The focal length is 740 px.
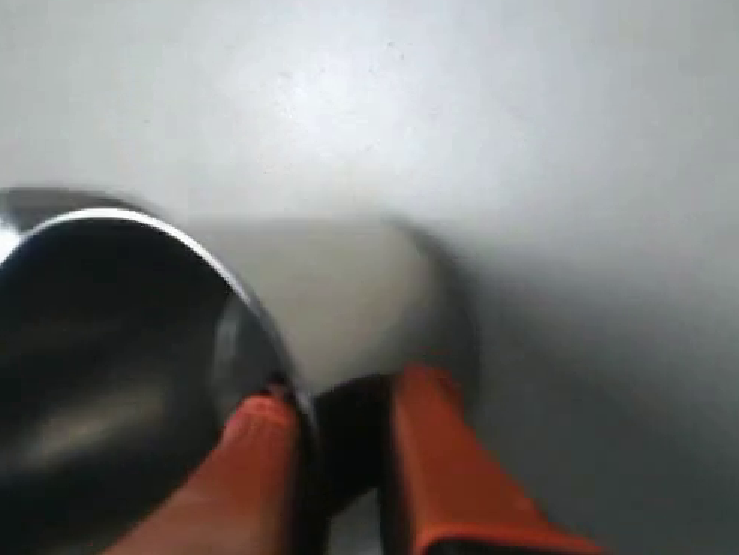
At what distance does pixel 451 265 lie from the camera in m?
0.174

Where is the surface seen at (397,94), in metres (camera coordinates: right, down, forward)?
(0.007, -0.045, 0.178)

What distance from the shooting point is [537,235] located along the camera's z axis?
161 millimetres

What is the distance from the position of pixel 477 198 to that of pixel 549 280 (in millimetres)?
25

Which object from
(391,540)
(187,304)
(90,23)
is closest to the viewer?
(391,540)

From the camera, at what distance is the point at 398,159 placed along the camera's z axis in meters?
0.180

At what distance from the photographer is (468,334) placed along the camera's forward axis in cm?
17.3

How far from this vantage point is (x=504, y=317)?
0.168m

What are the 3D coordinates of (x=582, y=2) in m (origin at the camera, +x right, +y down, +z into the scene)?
(0.044, -0.057, 0.150)

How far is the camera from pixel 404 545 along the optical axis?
94 millimetres

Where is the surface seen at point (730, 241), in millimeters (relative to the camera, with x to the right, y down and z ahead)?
(67, -7, 140)

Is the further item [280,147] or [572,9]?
[280,147]

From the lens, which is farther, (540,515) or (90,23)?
(90,23)

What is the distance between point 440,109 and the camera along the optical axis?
17.2cm

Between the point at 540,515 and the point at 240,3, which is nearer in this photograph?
the point at 540,515

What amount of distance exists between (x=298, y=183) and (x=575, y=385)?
0.291 feet

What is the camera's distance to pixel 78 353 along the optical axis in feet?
0.506

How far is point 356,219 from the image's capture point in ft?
0.618

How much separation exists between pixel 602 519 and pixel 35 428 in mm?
117

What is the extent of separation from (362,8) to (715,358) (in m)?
0.113

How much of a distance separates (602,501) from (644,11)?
100 millimetres

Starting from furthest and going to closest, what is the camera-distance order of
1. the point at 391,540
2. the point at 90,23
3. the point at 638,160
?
1. the point at 90,23
2. the point at 638,160
3. the point at 391,540
